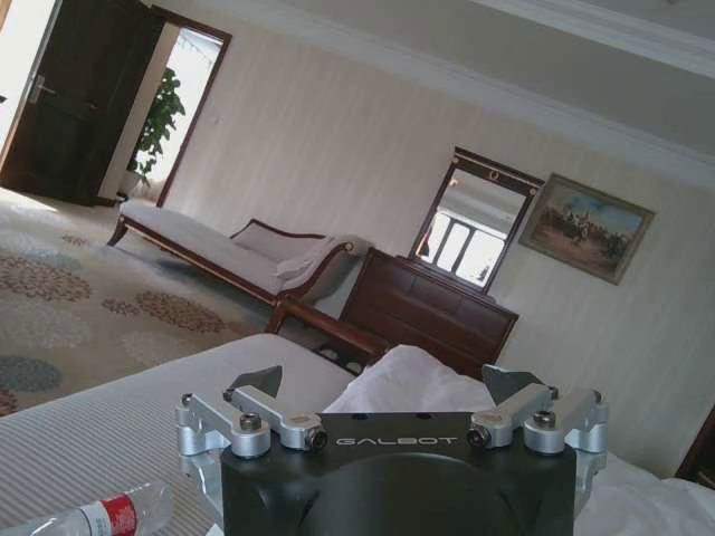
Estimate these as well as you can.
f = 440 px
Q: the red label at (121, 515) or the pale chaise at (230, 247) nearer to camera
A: the red label
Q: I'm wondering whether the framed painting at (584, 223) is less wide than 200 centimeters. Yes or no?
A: yes
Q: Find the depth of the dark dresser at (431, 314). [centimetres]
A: approx. 320 centimeters
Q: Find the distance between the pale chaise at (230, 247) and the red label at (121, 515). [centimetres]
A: approx. 317 centimeters
